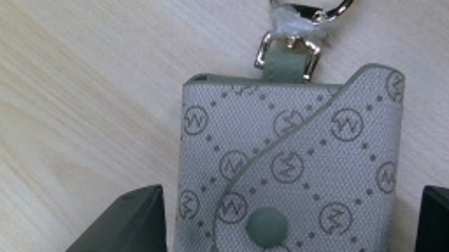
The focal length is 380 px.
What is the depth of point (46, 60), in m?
0.141
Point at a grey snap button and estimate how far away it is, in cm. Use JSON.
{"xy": [267, 226], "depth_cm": 9.8}
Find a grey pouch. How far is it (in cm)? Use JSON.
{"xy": [290, 146], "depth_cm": 9.8}
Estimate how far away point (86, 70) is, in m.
0.138
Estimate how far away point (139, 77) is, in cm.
13.5
